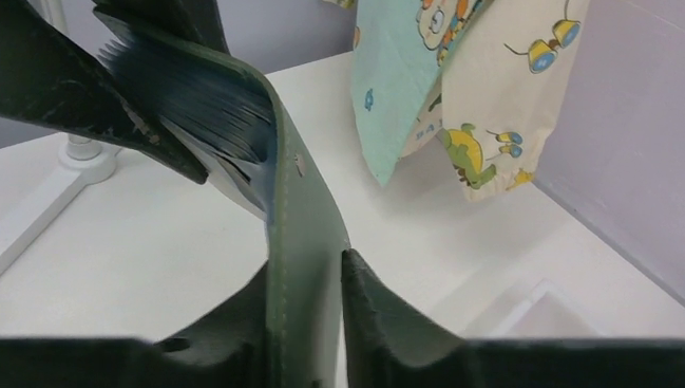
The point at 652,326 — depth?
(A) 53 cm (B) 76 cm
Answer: (A) 53 cm
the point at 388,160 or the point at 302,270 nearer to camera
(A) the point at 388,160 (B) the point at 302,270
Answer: (B) the point at 302,270
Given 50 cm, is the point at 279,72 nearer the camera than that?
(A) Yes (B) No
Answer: (B) No
